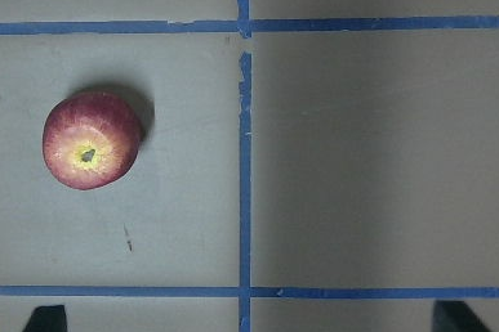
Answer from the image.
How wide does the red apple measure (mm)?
I'd say 76 mm.

